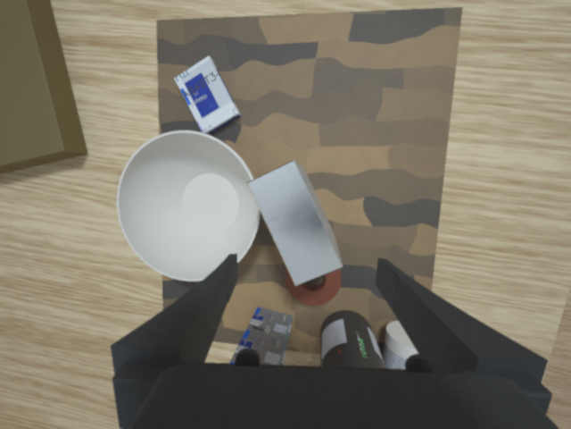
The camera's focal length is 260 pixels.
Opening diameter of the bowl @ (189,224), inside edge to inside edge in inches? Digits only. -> 6
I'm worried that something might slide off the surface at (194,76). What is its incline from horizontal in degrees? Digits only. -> 0
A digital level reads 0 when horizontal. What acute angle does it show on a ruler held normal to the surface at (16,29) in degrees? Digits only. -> 90
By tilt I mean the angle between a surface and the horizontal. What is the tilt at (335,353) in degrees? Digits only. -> 90
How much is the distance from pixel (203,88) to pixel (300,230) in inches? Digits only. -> 9
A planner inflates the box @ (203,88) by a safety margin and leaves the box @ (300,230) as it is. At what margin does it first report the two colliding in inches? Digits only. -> 4
